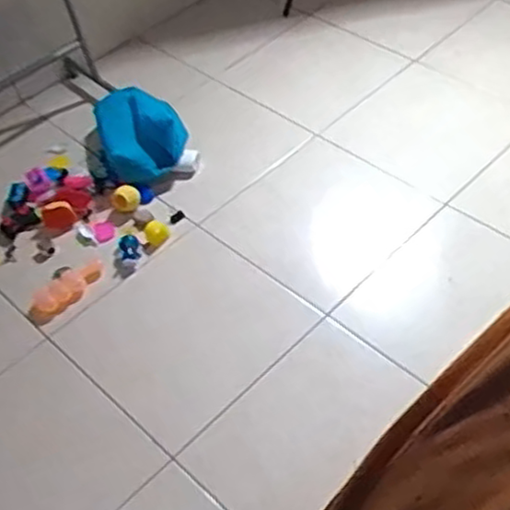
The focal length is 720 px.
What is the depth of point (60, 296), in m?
1.58
